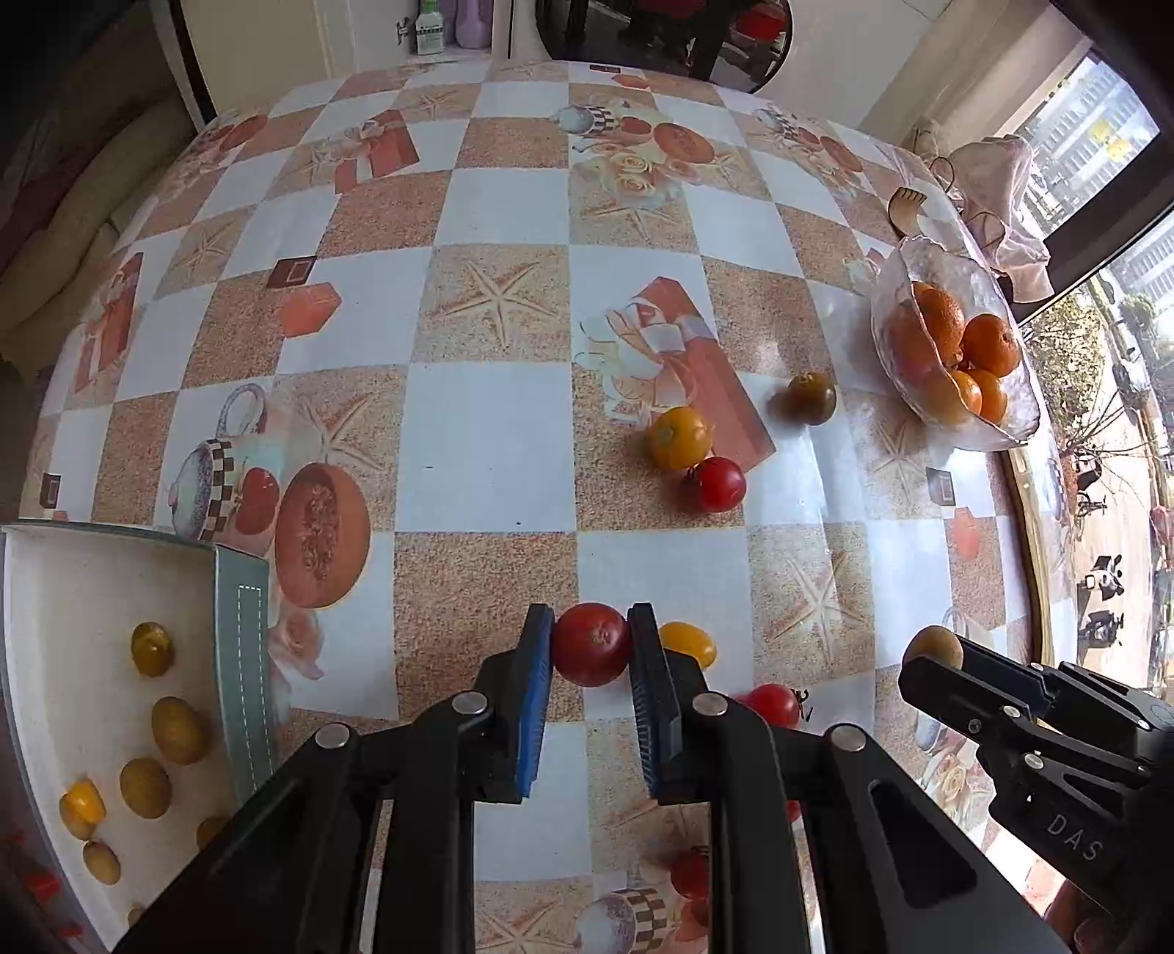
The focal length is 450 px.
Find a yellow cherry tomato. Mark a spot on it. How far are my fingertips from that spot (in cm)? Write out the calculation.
Where the fingertips would meet: at (590, 618), depth ~ 13.1 cm
Yellow cherry tomato: at (679, 435), depth ~ 15.2 cm
Ahead = object depth - fingertip depth = 15.2 - 13.1 = 2.1 cm
Right of the fingertips ~ 3.0 cm
Down from the fingertips ~ -5.7 cm
Straight-line distance = sqrt(ahead**2 + right**2 + down**2) = sqrt(2.1**2 + 3.0**2 + (-5.7)**2) = 6.8 cm
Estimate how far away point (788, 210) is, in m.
0.221
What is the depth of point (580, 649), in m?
0.102
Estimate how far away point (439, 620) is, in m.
0.144
